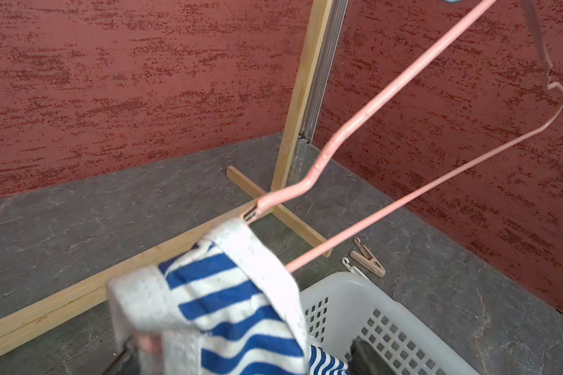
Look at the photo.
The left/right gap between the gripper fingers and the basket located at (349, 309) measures 11.8 centimeters to the right.
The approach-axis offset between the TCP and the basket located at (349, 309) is 19.4 centimeters.
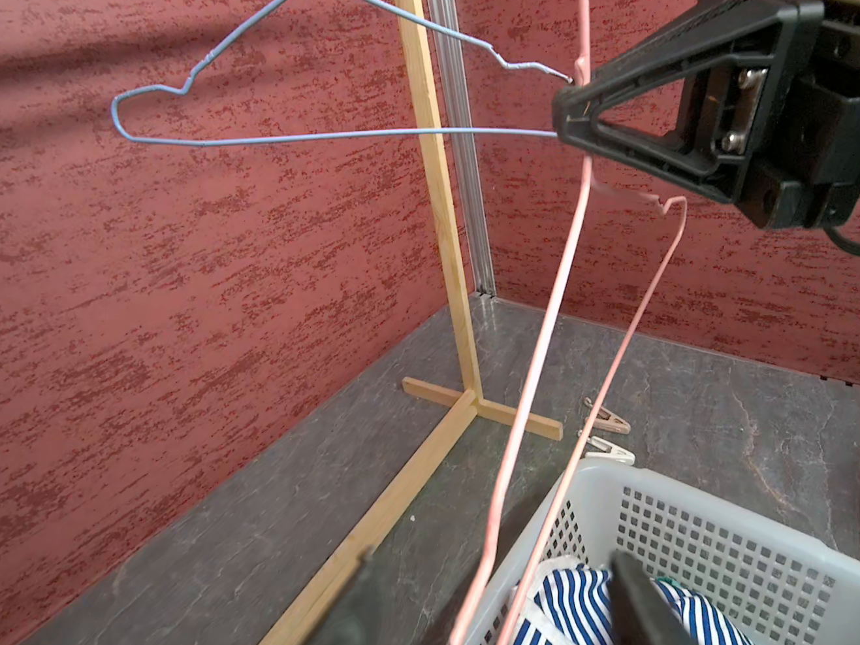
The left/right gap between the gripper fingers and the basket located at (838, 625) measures 25.4 centimeters to the right.
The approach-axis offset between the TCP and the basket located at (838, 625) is 13.5 centimeters.
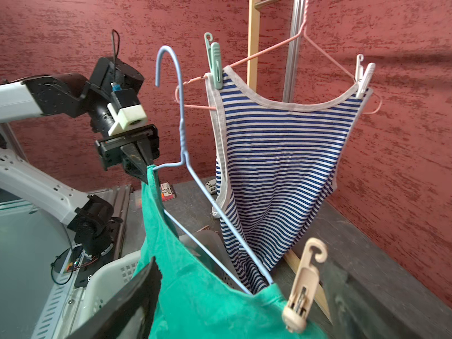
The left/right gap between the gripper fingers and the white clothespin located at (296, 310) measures 3.7 centimeters to the right.
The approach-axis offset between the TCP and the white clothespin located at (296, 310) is 1.0 centimeters.
